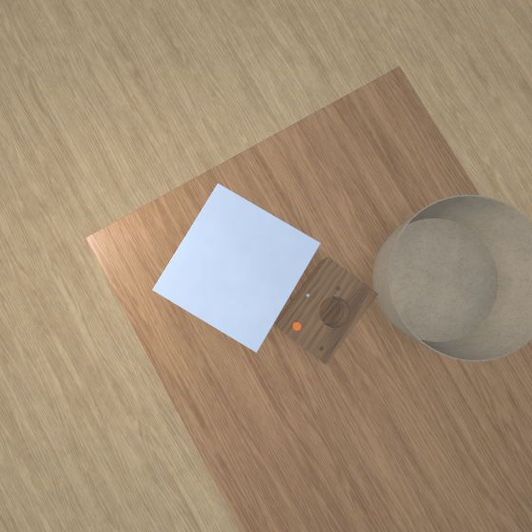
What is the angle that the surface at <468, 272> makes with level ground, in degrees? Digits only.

0

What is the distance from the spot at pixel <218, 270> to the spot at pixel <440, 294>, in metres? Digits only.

0.387

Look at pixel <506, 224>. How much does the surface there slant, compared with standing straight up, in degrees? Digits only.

5

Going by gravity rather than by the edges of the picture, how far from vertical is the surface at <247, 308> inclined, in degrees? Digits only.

90

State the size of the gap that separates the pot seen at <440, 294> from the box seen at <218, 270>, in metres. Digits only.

0.101

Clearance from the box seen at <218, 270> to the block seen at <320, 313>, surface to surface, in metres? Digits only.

0.006

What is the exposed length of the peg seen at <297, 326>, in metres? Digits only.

0.007

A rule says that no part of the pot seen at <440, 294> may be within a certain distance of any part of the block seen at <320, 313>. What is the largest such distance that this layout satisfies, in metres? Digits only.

0.008

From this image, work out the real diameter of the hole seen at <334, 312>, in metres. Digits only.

0.048

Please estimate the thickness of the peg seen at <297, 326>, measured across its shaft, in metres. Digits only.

0.013

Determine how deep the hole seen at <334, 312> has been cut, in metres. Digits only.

0.074

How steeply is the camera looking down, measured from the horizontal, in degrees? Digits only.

86

